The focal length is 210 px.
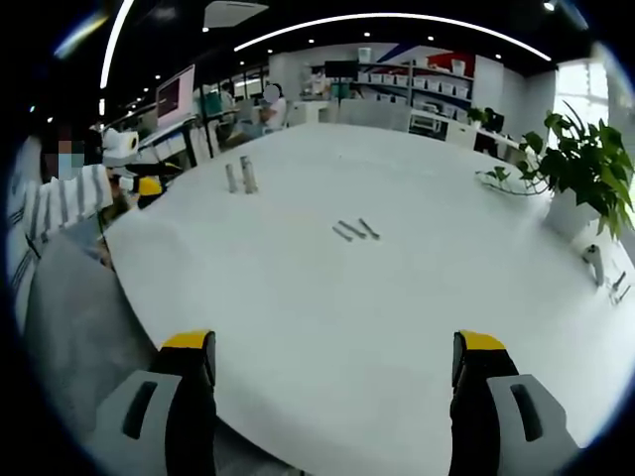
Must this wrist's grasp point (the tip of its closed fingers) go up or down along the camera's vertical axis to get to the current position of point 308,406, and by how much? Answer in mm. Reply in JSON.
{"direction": "down", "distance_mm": 72}

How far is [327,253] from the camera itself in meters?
0.269

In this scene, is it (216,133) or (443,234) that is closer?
(443,234)

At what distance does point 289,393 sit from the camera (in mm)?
140

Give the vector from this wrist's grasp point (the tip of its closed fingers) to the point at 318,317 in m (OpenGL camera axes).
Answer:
(-0.013, -0.014, -0.074)

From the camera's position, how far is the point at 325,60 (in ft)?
9.026

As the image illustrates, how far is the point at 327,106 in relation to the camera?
343.1 cm

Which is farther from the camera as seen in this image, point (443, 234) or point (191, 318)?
point (443, 234)

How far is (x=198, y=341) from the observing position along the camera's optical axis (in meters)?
0.062

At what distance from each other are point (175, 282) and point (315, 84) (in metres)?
5.056

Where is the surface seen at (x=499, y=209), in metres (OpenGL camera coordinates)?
(0.392, 0.074, -0.360)

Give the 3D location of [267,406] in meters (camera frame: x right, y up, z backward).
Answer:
(-0.050, -0.136, -0.130)

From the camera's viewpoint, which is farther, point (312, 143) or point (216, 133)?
point (216, 133)

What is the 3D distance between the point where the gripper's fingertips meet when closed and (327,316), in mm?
76

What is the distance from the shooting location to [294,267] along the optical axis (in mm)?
252

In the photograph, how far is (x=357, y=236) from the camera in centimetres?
29.4

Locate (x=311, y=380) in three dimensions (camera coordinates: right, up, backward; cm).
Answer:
(-1.5, -11.8, -15.0)

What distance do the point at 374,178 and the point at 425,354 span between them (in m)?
0.374

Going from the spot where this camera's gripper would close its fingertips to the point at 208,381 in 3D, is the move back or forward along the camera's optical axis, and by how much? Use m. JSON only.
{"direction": "back", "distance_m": 0.073}

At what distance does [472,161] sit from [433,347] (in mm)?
777

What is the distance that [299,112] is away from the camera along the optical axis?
298.6 centimetres

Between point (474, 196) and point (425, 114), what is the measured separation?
2885mm

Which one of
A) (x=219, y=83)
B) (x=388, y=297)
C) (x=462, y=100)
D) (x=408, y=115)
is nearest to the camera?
(x=388, y=297)

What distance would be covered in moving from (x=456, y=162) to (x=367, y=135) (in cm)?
39.6

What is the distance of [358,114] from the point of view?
1.023 meters

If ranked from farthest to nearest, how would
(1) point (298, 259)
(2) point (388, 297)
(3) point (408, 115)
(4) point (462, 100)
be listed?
(4) point (462, 100)
(3) point (408, 115)
(1) point (298, 259)
(2) point (388, 297)

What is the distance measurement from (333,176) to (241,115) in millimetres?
2723
